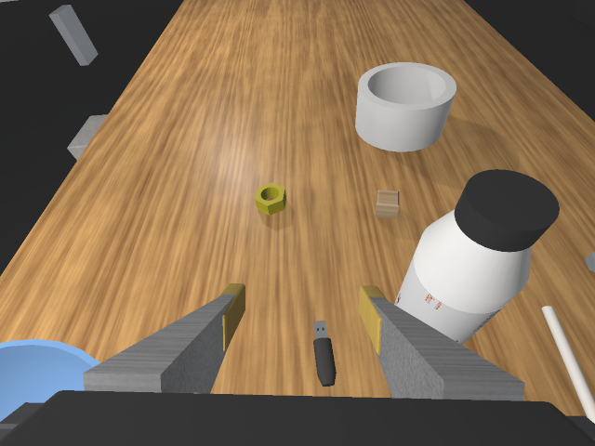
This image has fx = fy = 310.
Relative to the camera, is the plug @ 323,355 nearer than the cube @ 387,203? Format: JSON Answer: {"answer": true}
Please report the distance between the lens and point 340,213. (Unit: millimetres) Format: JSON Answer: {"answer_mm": 274}
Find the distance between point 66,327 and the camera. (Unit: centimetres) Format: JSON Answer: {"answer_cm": 23}
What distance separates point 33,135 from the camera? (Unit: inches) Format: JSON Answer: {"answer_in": 70}
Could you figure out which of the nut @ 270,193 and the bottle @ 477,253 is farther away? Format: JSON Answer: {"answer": "nut"}
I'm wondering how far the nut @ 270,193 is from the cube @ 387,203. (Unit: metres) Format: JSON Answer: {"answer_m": 0.11}
